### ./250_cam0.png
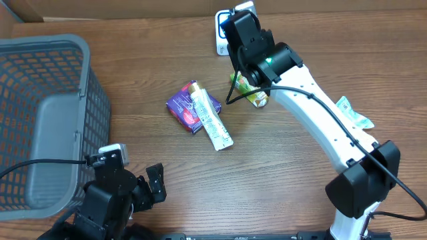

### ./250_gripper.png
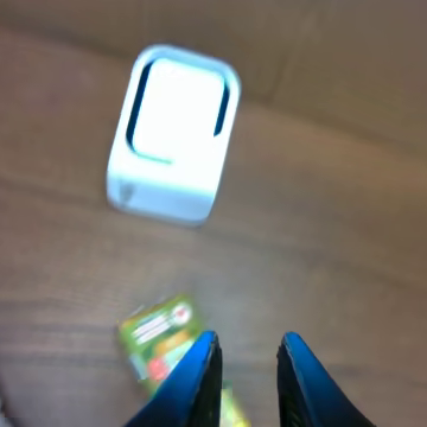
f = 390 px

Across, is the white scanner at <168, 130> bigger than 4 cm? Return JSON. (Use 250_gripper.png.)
{"result": true}
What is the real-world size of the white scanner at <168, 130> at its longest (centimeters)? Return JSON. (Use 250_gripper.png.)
{"result_cm": 14.4}
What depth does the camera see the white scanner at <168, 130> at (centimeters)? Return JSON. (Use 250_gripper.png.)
{"result_cm": 31.1}
